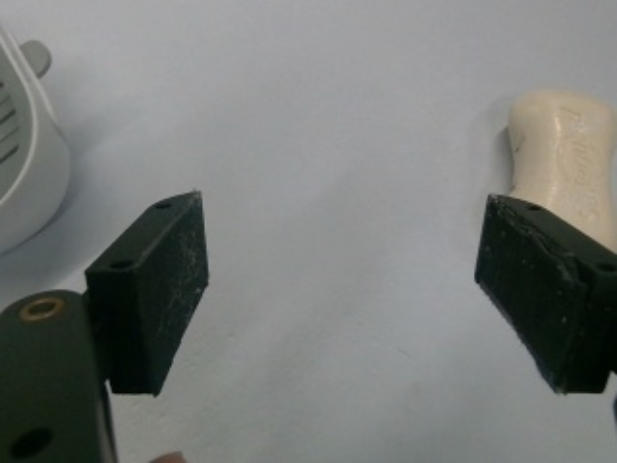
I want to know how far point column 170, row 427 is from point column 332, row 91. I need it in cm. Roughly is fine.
18 centimeters
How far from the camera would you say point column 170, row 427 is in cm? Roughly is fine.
17 centimeters
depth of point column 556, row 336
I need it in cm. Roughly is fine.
8 centimeters
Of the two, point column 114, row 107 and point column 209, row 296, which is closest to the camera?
point column 209, row 296
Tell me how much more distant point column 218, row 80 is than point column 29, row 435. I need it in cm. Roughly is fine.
18 centimeters
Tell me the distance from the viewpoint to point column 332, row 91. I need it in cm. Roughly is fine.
23 centimeters
